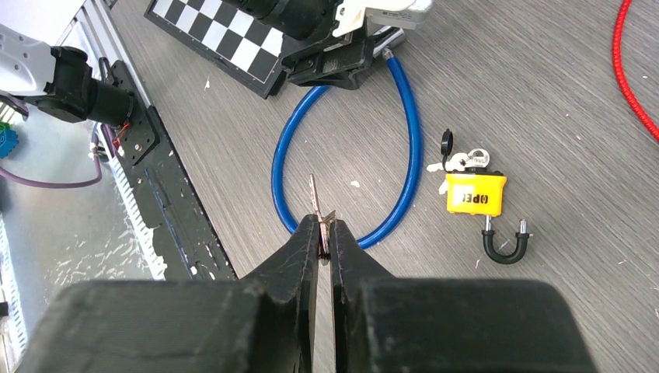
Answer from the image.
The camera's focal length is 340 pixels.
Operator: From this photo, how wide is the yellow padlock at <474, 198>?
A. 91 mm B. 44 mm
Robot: B
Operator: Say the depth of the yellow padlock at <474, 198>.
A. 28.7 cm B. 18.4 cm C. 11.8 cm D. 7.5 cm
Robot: A
